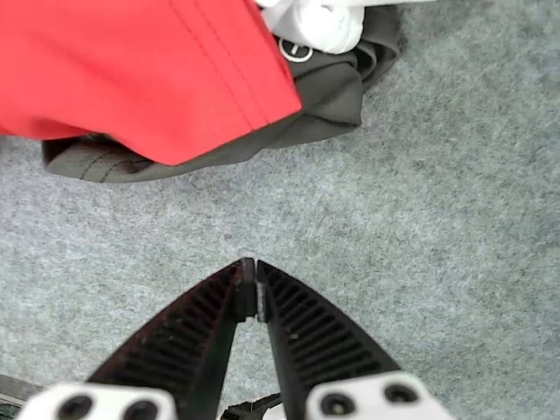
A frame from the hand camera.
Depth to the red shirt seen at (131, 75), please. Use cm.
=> 11.7cm
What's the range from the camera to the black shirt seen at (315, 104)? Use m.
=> 0.147m
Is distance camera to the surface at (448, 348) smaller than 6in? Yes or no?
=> No
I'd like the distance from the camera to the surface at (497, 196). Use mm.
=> 207mm
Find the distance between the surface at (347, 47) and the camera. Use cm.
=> 14.2cm
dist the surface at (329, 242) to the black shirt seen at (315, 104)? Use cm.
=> 9.3cm
